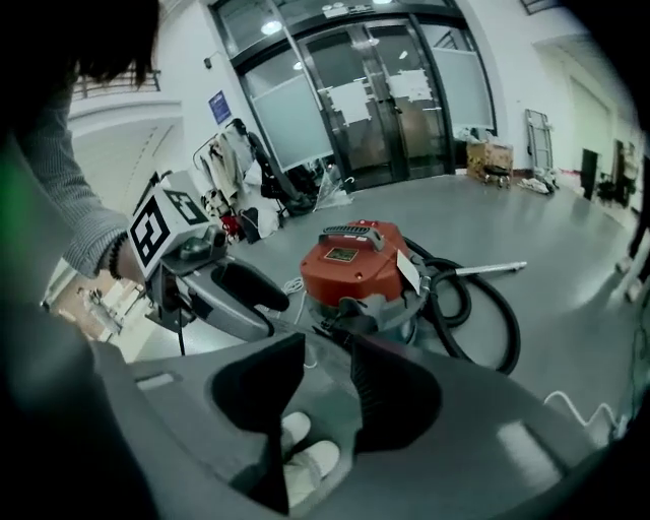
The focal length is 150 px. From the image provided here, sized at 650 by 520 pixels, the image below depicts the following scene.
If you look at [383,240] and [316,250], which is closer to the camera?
[383,240]

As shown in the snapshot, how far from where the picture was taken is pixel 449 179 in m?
1.67

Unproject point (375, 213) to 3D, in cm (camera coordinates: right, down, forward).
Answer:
(48.9, -44.1, 143.1)

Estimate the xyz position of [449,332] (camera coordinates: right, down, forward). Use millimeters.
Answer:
(349, 208, 338)

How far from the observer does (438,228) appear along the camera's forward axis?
37.39 inches

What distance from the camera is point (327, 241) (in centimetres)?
34.5

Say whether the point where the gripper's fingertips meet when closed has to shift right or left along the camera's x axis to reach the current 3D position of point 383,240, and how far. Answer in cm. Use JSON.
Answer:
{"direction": "right", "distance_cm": 11.9}

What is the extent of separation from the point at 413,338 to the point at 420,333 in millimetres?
95

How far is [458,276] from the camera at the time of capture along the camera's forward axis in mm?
541

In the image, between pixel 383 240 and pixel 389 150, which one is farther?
pixel 389 150

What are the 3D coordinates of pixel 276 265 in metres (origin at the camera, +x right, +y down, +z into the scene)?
(-0.403, 0.056, 1.240)

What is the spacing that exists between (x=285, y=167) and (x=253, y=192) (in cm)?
75.8

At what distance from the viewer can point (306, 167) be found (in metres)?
2.44

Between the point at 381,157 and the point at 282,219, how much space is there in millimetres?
1704

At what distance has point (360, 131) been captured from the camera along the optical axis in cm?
170.8

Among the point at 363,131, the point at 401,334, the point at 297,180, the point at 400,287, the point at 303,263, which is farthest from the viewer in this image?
the point at 297,180

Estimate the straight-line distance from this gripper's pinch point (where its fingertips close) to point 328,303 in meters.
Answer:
0.17

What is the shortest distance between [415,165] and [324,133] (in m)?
1.40

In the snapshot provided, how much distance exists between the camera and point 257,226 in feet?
6.06

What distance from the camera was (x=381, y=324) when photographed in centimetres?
25.5

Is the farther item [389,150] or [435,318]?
[389,150]

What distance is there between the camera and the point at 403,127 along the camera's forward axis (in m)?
1.58

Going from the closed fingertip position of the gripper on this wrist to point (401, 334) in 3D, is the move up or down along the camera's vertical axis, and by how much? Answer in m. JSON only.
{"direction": "down", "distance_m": 0.160}

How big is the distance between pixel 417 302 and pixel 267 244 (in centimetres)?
165.9

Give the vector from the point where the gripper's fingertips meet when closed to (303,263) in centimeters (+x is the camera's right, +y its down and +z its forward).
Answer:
(-3.9, -4.3, 20.8)

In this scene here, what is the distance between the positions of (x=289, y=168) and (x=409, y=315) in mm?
2540

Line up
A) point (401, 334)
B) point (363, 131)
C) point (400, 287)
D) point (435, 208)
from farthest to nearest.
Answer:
point (363, 131)
point (435, 208)
point (401, 334)
point (400, 287)
